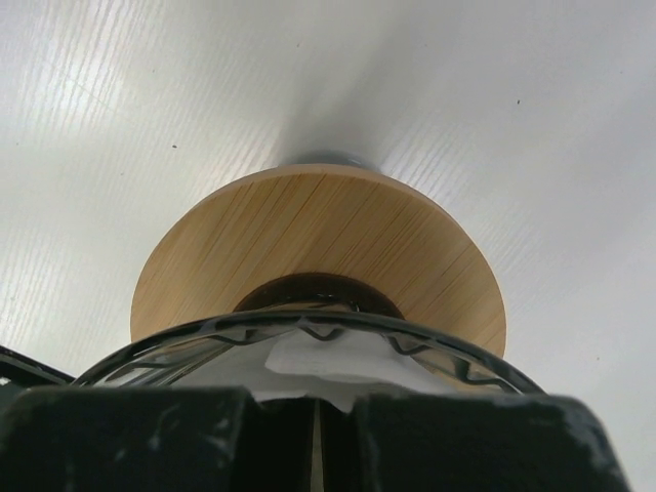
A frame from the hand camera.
what depth is pixel 220,34 at
Measure in inches. Just the number.
=> 8.6
What's nearer the camera in this picture, pixel 78,351 or pixel 57,220?
=> pixel 57,220
is pixel 96,315 more distant from the lens than pixel 274,259
True or false?
=> true
Please determine whether pixel 65,325 is closer to the camera than pixel 214,156. True or false?
=> false
Any idea how far pixel 57,220 is from pixel 78,351? Measure in inches. Just the number.
=> 4.2
How far is pixel 214,156 away from pixel 220,34? Measure in inches. Just the number.
=> 2.7
Please compute the straight-line distance between pixel 274,259 and pixel 96,315. Measure in inches. Just the number.
=> 9.5
